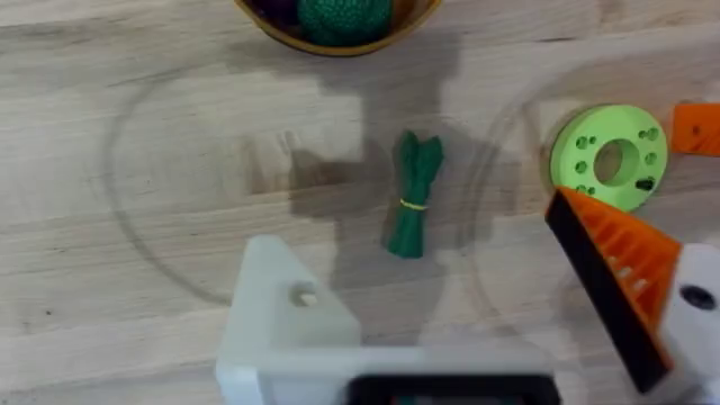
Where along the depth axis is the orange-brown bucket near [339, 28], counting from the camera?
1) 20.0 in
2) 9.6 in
2
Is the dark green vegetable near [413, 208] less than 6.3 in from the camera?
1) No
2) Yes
1
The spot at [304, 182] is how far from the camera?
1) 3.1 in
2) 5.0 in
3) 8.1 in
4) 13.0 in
4
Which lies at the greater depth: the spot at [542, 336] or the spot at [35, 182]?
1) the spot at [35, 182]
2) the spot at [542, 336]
2
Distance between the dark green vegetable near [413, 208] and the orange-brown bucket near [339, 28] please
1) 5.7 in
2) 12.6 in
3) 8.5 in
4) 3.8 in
1
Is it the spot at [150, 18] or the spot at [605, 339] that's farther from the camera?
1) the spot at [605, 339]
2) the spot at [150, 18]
1
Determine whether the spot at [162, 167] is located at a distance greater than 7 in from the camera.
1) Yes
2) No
1
